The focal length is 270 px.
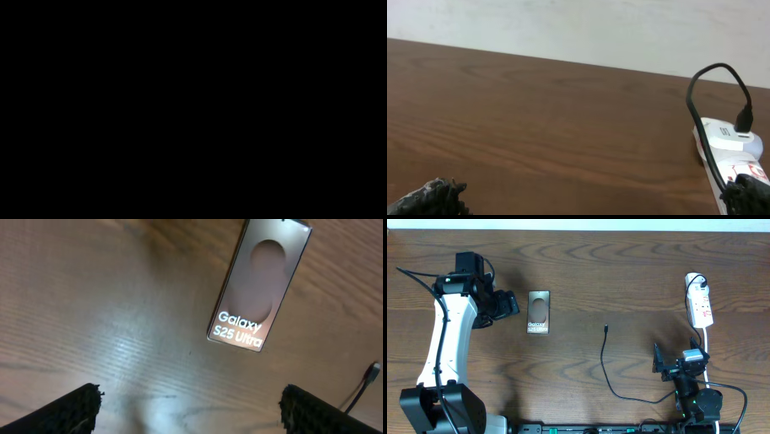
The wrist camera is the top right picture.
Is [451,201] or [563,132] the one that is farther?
[563,132]

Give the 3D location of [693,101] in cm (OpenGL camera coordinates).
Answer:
(20.7, 1.1, -48.4)

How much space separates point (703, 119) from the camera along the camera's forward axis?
39.1cm

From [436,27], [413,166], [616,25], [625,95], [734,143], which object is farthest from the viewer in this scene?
[436,27]

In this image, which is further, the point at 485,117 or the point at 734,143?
the point at 485,117

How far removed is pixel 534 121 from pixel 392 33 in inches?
19.59

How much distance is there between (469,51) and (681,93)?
47.9 cm

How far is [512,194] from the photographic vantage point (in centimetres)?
30.0

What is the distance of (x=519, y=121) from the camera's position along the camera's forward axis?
1.364 feet

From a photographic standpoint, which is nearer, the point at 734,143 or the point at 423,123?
the point at 734,143

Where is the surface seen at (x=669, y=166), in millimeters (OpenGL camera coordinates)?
(115, -75, -343)

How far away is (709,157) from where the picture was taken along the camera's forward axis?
12.53 inches

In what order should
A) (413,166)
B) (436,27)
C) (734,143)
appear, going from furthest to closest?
1. (436,27)
2. (413,166)
3. (734,143)

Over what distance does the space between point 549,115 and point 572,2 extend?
26.0cm

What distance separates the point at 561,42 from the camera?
1.983ft

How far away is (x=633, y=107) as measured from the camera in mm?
460

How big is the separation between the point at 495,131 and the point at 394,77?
278 millimetres

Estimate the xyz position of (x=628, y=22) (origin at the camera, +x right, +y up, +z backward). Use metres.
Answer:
(0.104, 0.174, -0.558)

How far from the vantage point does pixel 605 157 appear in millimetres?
352

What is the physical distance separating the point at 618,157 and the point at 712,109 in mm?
219

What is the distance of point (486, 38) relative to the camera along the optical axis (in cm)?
62.9

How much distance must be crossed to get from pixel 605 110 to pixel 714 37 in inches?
11.34

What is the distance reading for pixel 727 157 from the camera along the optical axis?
0.312 meters
